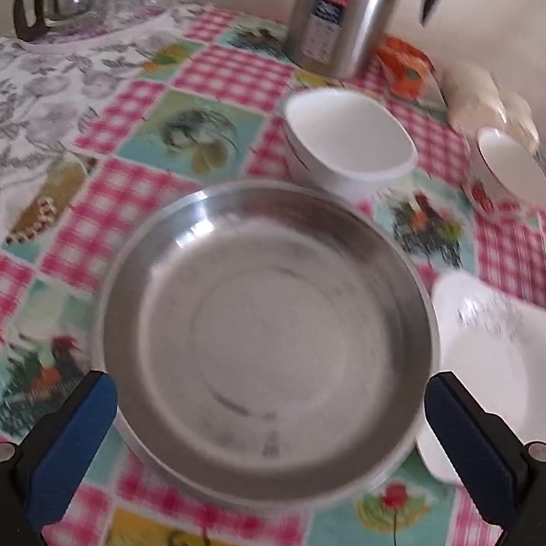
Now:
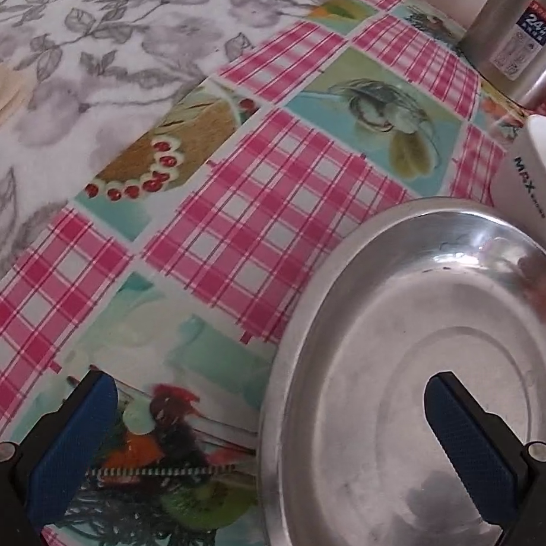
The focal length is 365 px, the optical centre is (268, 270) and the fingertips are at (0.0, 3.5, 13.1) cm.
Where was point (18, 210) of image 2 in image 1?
out of view
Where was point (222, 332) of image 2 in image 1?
[85, 301]
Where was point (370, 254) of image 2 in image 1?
[153, 239]
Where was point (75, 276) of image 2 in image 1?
[6, 289]
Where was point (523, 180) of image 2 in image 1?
[292, 148]
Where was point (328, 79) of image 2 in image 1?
[150, 123]
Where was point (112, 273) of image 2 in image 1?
[25, 283]
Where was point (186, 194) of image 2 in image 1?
[59, 228]
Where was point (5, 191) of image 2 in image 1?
out of view
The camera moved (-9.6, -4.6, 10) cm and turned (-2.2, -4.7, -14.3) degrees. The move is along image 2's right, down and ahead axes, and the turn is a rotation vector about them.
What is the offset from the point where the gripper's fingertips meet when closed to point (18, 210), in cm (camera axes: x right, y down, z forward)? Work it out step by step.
Same point in image 1: out of view, so can't triangulate
Estimated depth ≈ 15.5 cm
Right of the camera ≈ -13.0 cm
Down from the camera ≈ -3.1 cm
Offset = (right, down, depth) − fingertips = (-13.0, -3.1, 15.5) − (0.0, 3.5, 13.1) = (-13.0, -6.6, 2.4) cm
Would the fingertips close on that exact spot? no
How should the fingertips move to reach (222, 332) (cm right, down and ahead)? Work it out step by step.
Same point in image 1: (85, 301)
Lens distortion: too large to triangulate
Estimated depth ≈ 15.6 cm
Right of the camera = (x − centre x) × depth / focal length = (222 − 268) × 15.6 / 365 = -2.0 cm
Down from the camera = (y − centre y) × depth / focal length = (332 − 270) × 15.6 / 365 = 2.6 cm
Offset = (right, down, depth) − fingertips = (-2.0, 2.6, 15.6) − (0.0, 3.5, 13.1) = (-2.0, -0.9, 2.5) cm
Would the fingertips close on that exact spot? no
